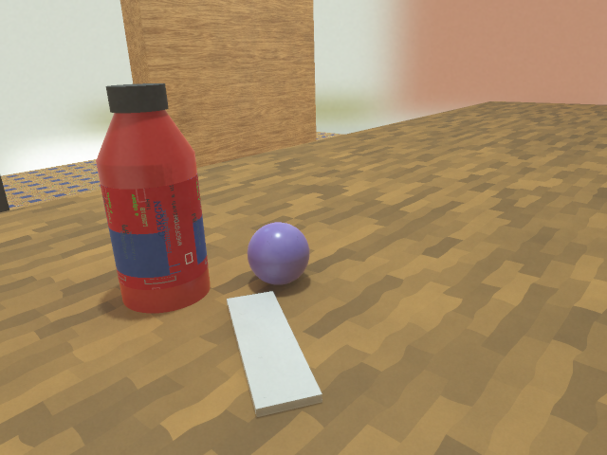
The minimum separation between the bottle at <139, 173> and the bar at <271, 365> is 0.7 in.
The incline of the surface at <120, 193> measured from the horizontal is 90 degrees.
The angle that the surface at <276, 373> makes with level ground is 0 degrees.
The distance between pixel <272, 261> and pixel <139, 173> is 3.4 in.
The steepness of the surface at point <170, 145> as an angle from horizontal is 61 degrees.
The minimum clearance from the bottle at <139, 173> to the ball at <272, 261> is 1.0 in.
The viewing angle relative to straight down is 70 degrees.
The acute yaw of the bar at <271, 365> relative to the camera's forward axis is 15 degrees.
